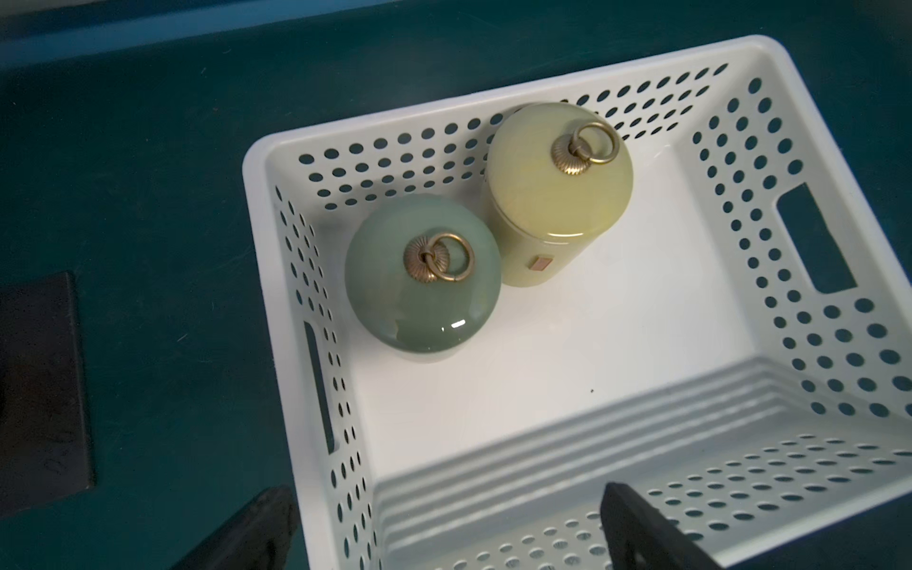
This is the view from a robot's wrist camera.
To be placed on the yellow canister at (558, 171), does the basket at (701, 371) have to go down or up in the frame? up
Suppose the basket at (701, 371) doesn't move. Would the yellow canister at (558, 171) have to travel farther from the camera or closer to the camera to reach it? farther
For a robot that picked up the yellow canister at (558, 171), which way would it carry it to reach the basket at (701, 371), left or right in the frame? right
